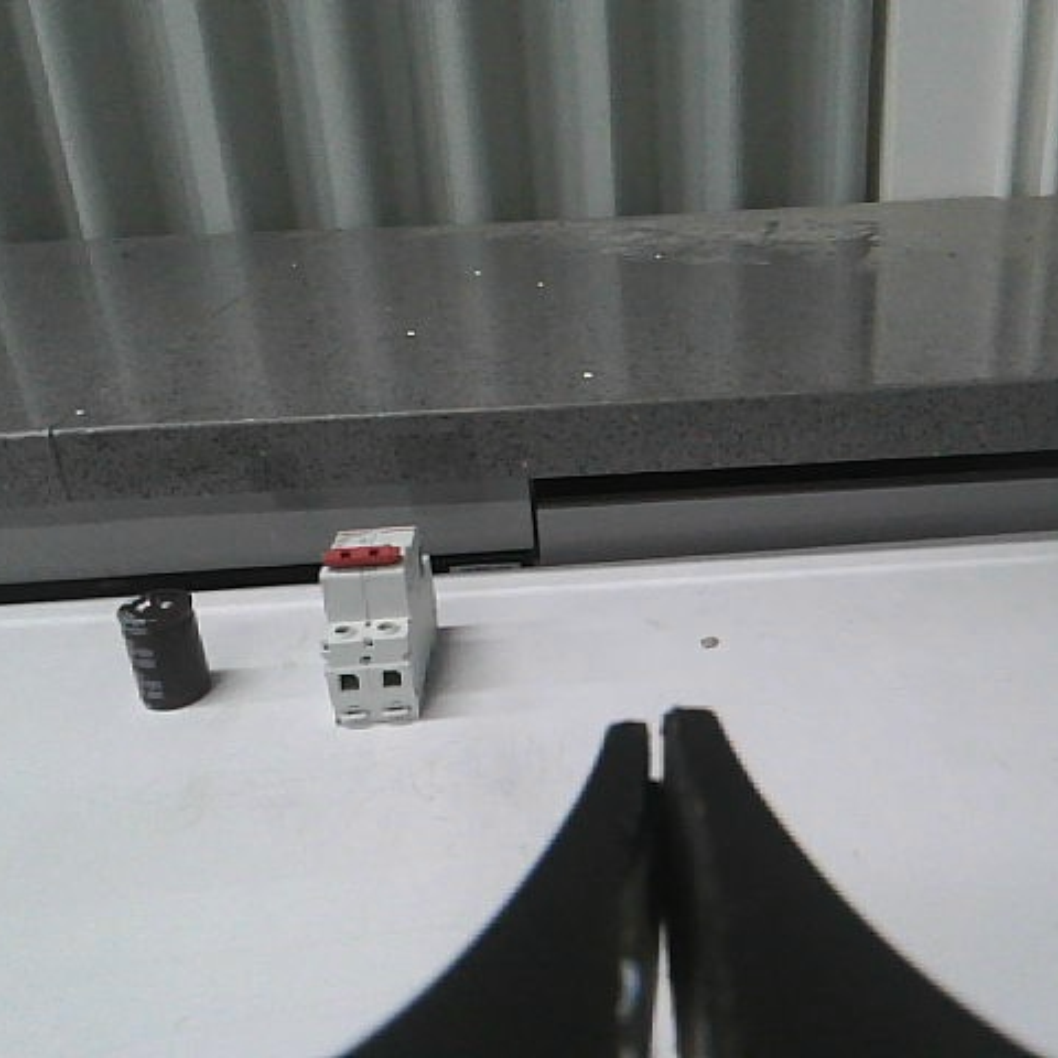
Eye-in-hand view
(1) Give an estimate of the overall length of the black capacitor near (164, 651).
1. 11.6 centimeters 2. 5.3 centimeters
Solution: 2.
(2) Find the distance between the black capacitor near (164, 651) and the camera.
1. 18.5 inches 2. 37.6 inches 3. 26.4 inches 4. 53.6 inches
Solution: 1.
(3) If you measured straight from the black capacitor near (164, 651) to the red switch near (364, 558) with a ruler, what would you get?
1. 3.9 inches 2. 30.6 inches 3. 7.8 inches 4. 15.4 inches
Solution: 1.
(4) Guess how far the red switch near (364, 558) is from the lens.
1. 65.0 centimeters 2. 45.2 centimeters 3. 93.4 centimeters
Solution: 2.
